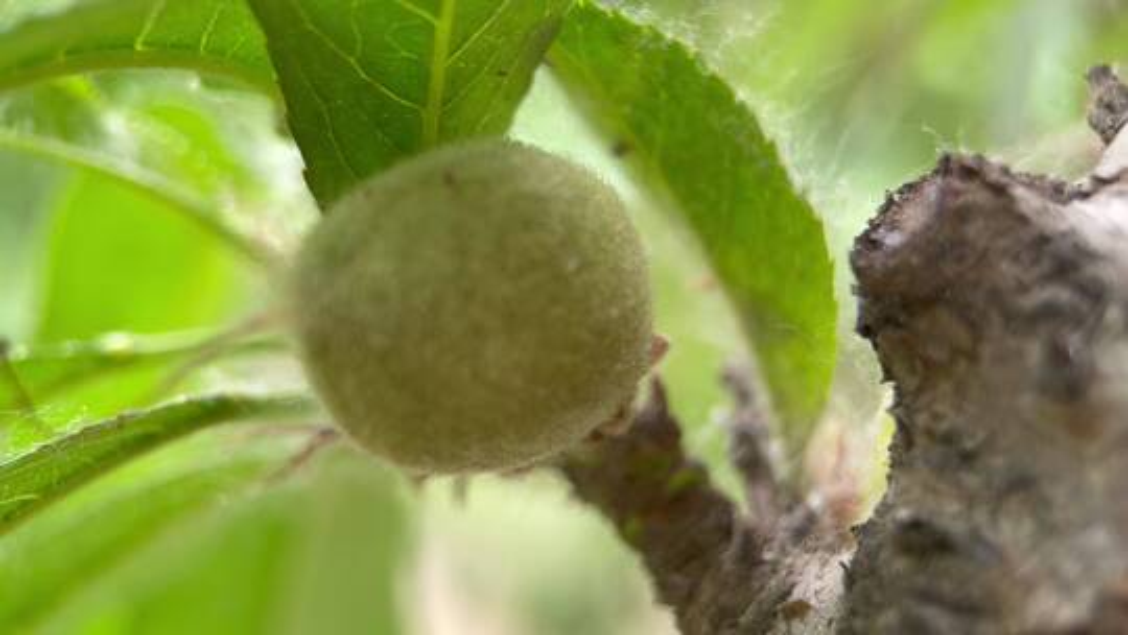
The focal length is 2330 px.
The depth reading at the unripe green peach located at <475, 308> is 162mm.
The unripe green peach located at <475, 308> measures 25mm across.
